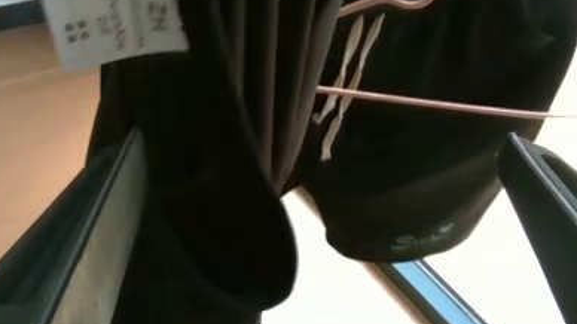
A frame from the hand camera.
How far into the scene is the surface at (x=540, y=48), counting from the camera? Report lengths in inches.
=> 20 in
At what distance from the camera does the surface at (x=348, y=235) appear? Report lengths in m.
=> 0.72 m
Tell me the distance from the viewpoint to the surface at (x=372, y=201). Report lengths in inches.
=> 26 in
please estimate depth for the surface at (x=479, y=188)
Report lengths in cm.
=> 65 cm
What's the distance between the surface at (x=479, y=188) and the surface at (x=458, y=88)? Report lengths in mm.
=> 167 mm
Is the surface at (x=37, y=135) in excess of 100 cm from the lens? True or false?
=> True
